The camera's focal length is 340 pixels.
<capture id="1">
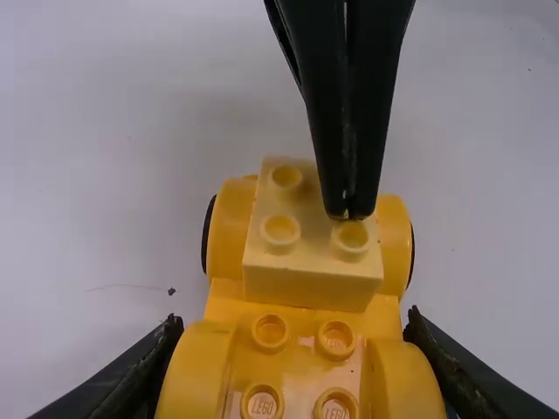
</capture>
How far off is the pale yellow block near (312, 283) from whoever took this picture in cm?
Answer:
8.1 cm
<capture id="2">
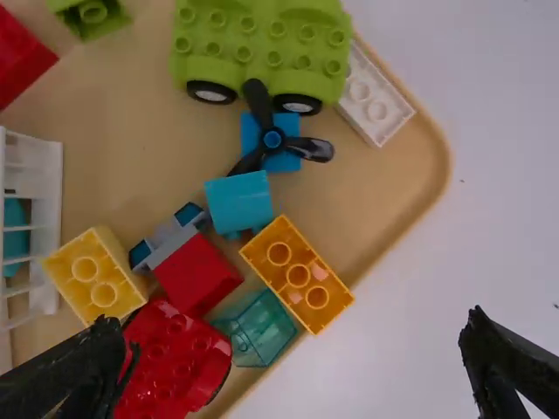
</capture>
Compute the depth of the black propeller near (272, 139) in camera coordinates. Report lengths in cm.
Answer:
17.9 cm
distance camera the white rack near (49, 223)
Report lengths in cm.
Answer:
18.8 cm
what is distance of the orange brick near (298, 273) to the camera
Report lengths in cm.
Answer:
18.9 cm
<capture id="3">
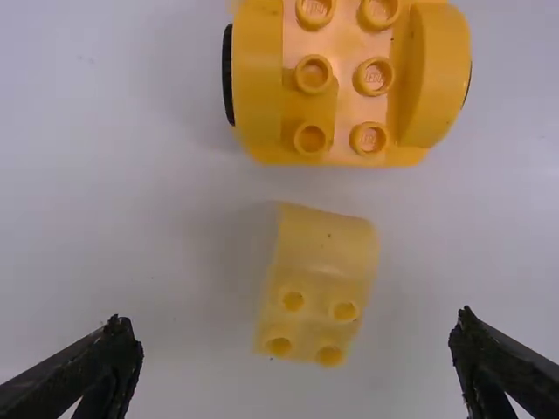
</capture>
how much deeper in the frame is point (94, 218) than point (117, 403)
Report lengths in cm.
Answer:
3.4 cm
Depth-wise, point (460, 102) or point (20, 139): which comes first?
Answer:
Point (460, 102)
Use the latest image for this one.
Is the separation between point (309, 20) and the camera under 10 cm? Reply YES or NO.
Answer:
YES
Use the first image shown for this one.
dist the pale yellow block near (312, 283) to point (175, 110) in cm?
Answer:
12.5 cm
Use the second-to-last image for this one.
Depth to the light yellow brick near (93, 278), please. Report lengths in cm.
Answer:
17.4 cm
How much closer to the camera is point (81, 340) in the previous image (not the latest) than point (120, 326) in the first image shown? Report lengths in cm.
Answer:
2.3 cm
